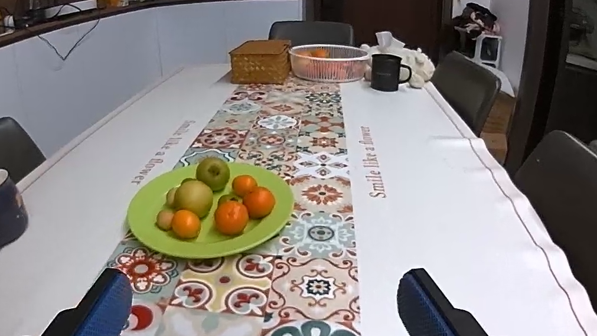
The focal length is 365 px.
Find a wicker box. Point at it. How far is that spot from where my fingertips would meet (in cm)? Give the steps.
Where the fingertips would meet: pixel (267, 267), depth ≈ 12.9 cm
Wicker box: pixel (261, 60), depth ≈ 101.7 cm
Forward = object depth − fingertip depth = 101.7 − 12.9 = 88.8 cm
Right of the fingertips ≈ -1.2 cm
Down from the fingertips ≈ -34.2 cm
Straight-line distance = √(forward² + right² + down²) = √(88.8² + (-1.2)² + (-34.2)²) = 95.2 cm
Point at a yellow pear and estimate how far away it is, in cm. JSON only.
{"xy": [193, 197], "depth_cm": 44.5}
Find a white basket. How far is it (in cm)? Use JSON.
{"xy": [329, 62], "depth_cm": 101.7}
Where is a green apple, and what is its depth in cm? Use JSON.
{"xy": [214, 173], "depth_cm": 50.5}
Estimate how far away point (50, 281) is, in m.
0.362
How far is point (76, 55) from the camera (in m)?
1.347
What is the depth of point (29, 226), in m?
0.456
